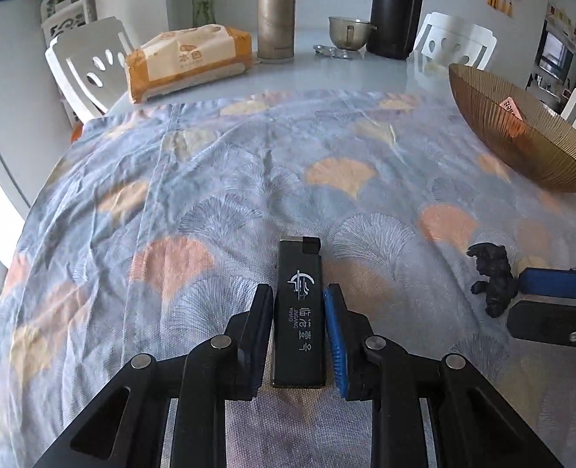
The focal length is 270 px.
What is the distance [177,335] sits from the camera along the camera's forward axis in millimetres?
120

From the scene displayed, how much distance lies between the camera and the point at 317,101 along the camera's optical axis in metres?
0.285

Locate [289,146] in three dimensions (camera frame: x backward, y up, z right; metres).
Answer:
(-0.222, 0.075, 0.001)

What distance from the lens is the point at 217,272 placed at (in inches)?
5.67

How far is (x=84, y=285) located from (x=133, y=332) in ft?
0.179

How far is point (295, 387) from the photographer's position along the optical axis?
9.9cm

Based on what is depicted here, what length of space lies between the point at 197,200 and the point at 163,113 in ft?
0.560

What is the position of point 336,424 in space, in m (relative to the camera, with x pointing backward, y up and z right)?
(-0.095, -0.085, 0.021)

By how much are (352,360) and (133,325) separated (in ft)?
0.373

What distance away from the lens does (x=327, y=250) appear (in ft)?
0.512

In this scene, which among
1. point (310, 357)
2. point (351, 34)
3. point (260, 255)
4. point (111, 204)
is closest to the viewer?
point (310, 357)

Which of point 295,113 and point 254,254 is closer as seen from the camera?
point 254,254

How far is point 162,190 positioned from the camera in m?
0.185

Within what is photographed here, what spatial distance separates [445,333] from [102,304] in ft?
0.645

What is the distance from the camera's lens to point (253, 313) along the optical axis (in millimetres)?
98

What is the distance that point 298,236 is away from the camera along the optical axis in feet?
0.495

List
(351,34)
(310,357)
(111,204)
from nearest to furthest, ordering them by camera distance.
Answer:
(310,357), (111,204), (351,34)

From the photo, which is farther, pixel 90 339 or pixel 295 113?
pixel 295 113

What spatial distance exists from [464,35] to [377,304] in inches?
36.28

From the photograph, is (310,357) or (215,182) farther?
(215,182)

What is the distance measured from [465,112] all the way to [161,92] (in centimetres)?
39.6

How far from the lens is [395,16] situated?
0.411 meters

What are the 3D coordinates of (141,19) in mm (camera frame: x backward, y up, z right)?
(-501, 627, -444)
